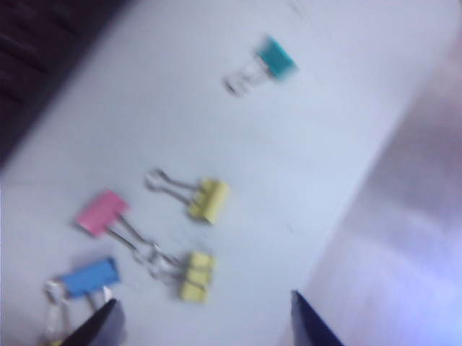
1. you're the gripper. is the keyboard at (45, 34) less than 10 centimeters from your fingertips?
No
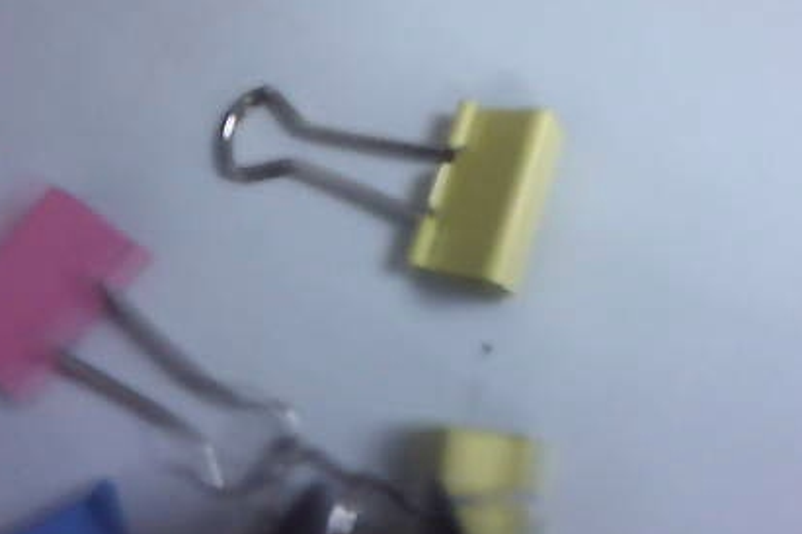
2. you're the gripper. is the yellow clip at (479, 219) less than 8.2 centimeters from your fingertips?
Yes
